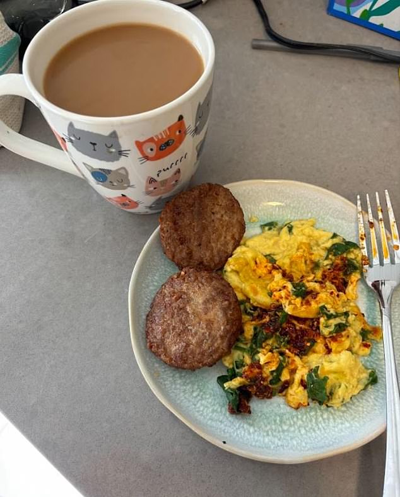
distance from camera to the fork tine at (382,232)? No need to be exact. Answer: I'd say 49 centimeters.
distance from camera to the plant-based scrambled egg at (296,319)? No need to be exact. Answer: I'd say 48 centimeters.
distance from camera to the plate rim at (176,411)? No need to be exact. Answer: I'd say 43 centimeters.
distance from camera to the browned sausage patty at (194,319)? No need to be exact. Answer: I'd say 45 centimeters.
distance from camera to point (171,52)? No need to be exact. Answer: I'd say 46 centimeters.
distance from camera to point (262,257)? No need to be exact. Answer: I'd say 50 centimeters.
